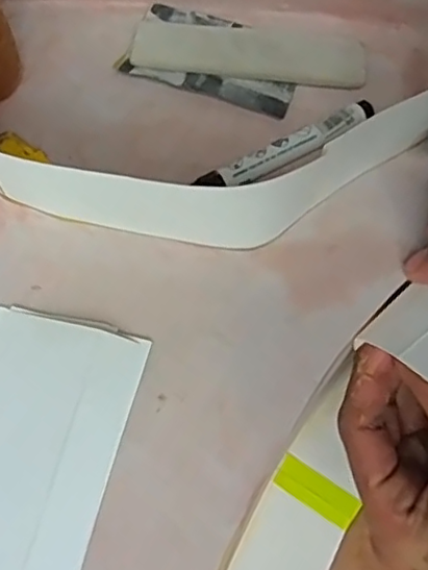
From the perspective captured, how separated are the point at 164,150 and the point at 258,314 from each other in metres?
0.16

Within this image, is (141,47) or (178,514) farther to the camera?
(141,47)

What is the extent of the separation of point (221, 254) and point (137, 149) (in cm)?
13.7

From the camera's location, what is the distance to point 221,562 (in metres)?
0.23

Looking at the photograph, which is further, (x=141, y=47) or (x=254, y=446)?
(x=141, y=47)

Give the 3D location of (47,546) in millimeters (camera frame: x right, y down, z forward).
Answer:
(-57, 86, 223)

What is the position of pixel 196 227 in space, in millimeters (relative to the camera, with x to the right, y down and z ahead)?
(-8, -26, 276)

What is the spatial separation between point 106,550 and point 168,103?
0.26m

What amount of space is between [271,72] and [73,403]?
10.07 inches

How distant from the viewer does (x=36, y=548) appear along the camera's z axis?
0.22m

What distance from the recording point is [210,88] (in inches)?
15.78

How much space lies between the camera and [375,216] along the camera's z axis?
280mm

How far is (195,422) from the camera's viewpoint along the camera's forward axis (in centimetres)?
24.7

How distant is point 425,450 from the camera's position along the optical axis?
28.9cm

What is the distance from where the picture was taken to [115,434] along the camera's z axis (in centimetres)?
24.0

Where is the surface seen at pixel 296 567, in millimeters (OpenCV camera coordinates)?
(40, 141, 356)

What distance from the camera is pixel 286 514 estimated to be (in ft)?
1.19

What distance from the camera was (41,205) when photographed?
279mm

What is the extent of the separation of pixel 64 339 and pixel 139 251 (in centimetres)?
4.9

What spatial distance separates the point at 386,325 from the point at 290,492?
5.80 inches
